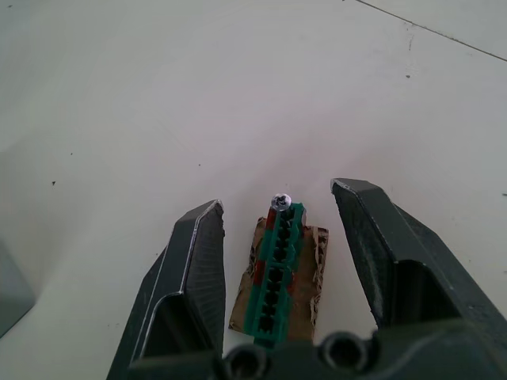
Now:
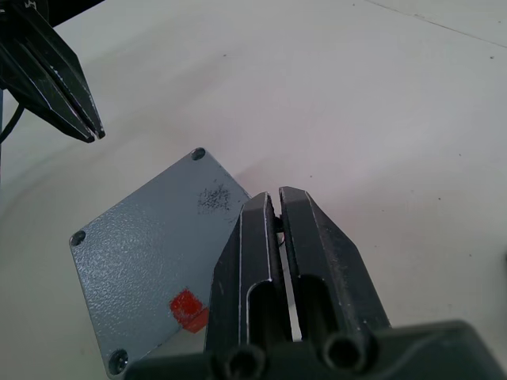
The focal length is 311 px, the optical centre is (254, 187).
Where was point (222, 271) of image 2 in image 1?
on the gripper
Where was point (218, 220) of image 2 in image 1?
out of view
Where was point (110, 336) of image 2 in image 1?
out of view
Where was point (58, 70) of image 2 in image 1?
out of view
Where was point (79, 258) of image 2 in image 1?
out of view
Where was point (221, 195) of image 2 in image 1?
out of view
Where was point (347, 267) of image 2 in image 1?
on the gripper
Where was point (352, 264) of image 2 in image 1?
on the gripper
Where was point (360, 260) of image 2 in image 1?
on the gripper
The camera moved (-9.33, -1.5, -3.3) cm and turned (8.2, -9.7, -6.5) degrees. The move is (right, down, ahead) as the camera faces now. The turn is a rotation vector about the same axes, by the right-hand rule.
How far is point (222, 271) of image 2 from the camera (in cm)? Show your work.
Match in image 1: it moves with the camera, so can't triangulate
Depth by eye: about 7.2 cm
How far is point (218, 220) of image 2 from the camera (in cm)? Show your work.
Match in image 1: out of view, so can't triangulate
Depth by eye: about 12.2 cm
